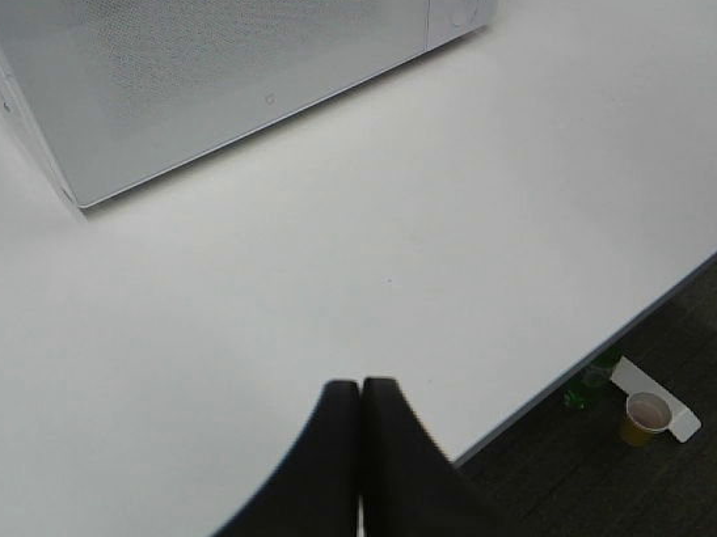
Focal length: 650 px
**What's nearer the camera in this picture, the surface at (644, 287) or the dark floor at (677, 326)? Tell me briefly.**
The surface at (644, 287), it seems.

**how far the surface at (161, 240) from the dark floor at (677, 326)
(Unit: centimetres) Tell me briefly.**
117.2 cm

**What's the camera's distance to the surface at (64, 321), in centimetres? Tell me briefly.**
That's 44.8 cm.

**Check whether the distance from the camera to the surface at (559, 434) exceeds 300 cm.**
No.

**From this vantage point, how far off is the surface at (429, 359), in centimetres? Tell me briefly.**
I'd estimate 42.0 cm.

**Which is closest to the camera between the surface at (528, 308) and the surface at (690, 499)? Tell me briefly.**
Looks like the surface at (528, 308).

**Can you estimate how far the surface at (559, 434) is from the surface at (429, 359), in centimetres? Tell me briefly.**
approx 86.4 cm

